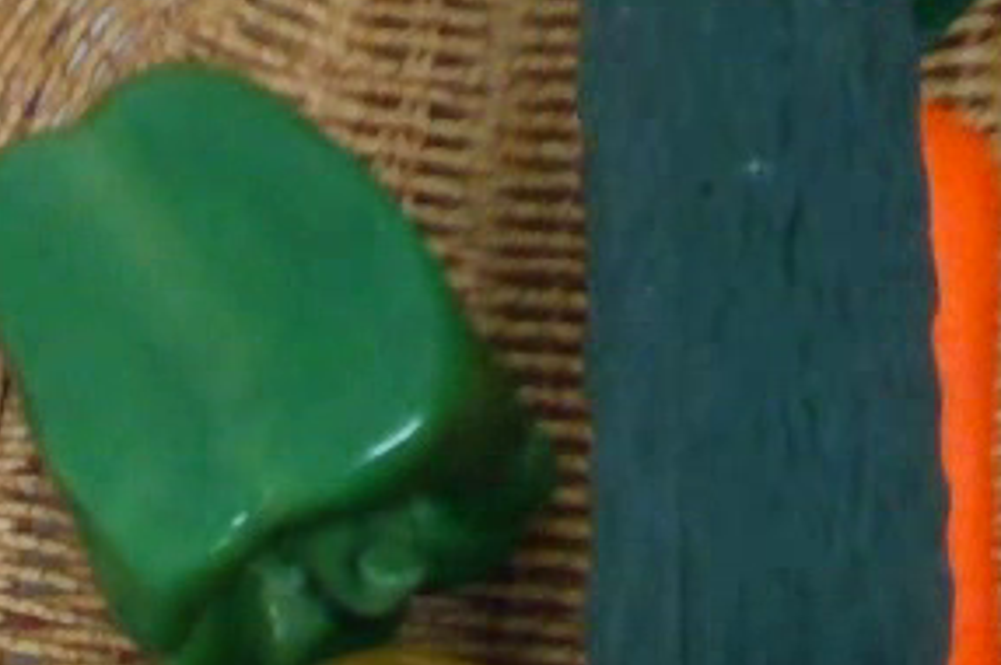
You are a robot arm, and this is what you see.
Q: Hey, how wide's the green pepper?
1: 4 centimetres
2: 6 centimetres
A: 2: 6 centimetres
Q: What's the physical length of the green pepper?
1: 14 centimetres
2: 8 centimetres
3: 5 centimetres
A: 2: 8 centimetres
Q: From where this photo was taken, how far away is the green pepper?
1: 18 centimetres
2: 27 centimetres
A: 2: 27 centimetres
